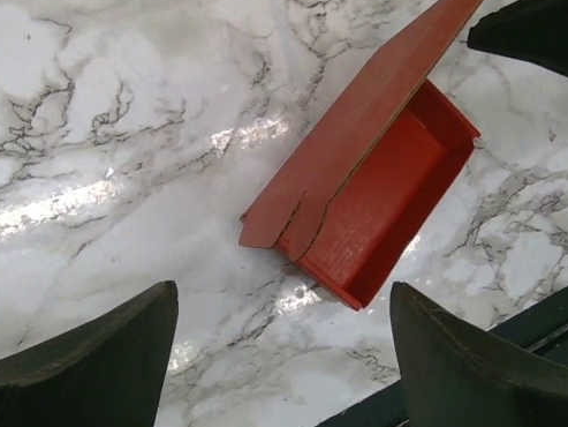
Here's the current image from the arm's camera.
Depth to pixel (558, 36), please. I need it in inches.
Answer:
Its depth is about 7.0 in.
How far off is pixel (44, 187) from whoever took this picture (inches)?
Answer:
The camera is 8.9 in from pixel (44, 187).
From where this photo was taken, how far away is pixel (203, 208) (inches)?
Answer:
Its depth is about 9.8 in.
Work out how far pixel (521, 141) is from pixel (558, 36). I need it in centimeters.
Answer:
It's about 15.1 cm.
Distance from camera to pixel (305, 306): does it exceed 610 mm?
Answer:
Nope.
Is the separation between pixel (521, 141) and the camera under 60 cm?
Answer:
Yep.
